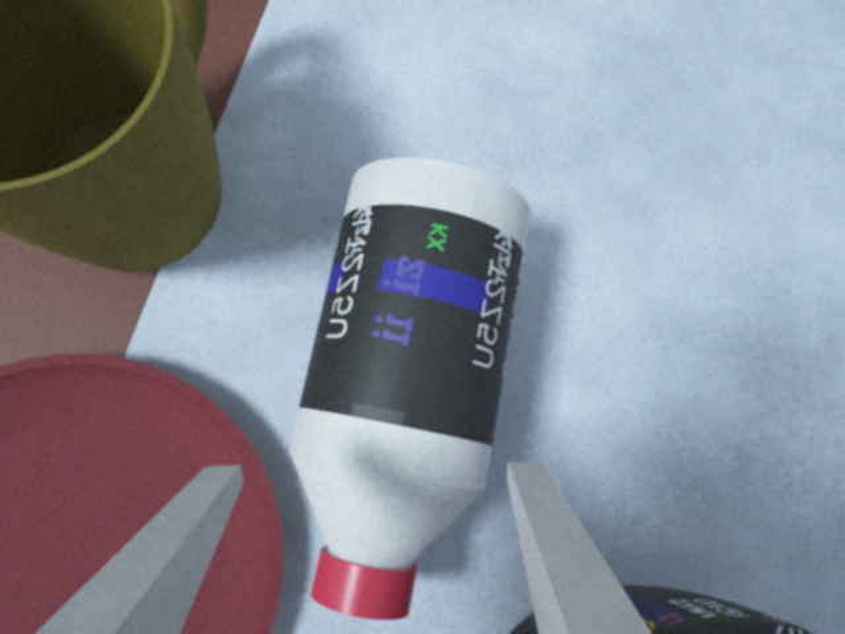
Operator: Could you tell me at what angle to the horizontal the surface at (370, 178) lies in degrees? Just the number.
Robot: 52
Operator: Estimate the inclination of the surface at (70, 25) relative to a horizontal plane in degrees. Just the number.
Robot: 86
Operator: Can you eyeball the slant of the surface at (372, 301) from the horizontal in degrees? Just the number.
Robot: 31
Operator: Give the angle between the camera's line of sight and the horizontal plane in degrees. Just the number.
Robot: 77
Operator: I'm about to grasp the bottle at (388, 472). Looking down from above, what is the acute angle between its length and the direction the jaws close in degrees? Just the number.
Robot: 78
